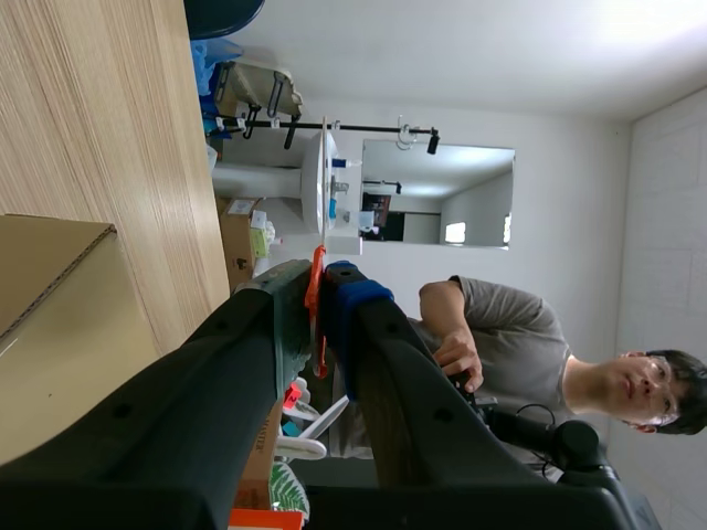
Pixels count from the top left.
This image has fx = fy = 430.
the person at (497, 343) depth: 99.5 cm
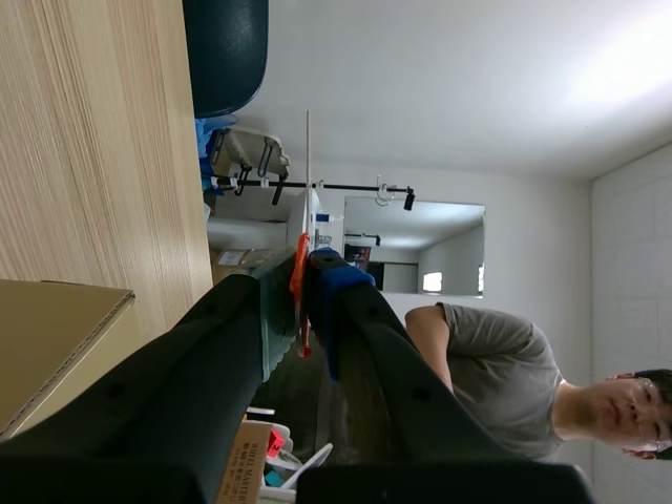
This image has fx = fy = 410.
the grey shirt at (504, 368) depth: 80.5 cm
